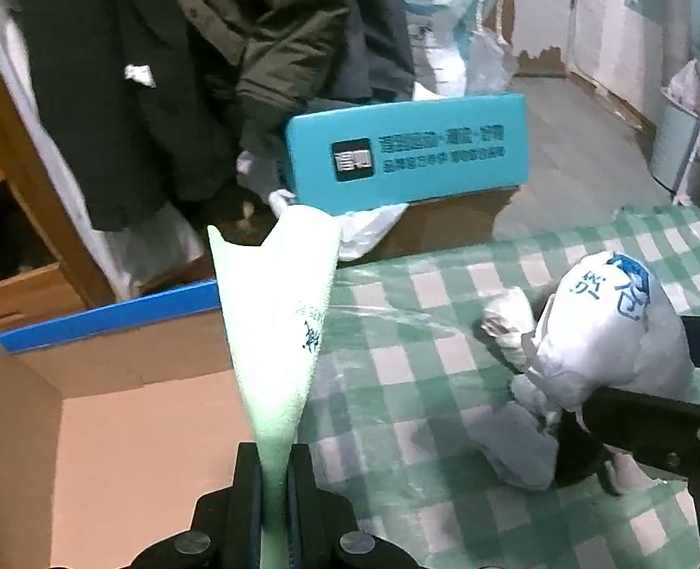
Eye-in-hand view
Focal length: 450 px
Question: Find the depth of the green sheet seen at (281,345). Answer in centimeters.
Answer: about 12.0 centimeters

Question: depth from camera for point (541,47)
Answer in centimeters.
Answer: about 159.0 centimeters

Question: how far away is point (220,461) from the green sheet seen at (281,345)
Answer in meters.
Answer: about 0.250 meters

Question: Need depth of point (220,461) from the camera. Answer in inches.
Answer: about 12.7 inches

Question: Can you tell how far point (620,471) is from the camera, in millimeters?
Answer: about 281 millimeters

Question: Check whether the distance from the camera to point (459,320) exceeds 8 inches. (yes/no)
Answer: yes

